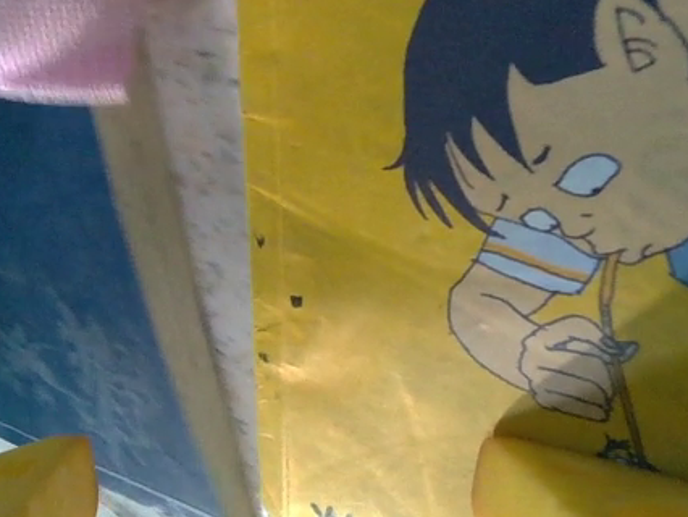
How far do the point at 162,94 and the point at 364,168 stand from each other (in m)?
0.053

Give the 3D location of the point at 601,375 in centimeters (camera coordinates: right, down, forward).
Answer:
(3.1, 1.4, 7.9)

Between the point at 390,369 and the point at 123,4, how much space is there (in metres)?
0.068

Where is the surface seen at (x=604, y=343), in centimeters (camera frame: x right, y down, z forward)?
(3.0, 1.0, 7.8)

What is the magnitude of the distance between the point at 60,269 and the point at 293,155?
7.7 cm

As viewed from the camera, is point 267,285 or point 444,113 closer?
point 444,113

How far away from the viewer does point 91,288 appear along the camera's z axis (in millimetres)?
135

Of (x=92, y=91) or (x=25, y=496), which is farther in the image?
(x=92, y=91)

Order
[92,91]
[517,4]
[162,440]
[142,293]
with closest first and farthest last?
1. [517,4]
2. [92,91]
3. [142,293]
4. [162,440]

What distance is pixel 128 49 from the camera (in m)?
0.096

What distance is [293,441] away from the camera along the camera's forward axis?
115 millimetres

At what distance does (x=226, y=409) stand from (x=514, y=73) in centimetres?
10.1

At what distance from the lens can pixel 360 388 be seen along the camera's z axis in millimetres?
101

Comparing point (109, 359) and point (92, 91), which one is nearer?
point (92, 91)

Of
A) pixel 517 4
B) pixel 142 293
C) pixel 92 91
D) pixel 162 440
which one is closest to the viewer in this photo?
pixel 517 4

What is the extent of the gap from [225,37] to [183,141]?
0.023 meters

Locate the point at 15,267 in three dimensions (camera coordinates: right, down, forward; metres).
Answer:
(-0.082, 0.002, 0.150)

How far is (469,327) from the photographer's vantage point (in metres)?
0.086

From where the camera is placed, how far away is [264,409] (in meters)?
0.116

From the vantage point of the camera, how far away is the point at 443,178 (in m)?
0.080

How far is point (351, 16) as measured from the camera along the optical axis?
0.077m

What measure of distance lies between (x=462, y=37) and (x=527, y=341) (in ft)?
0.125

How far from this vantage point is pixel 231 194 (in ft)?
0.384
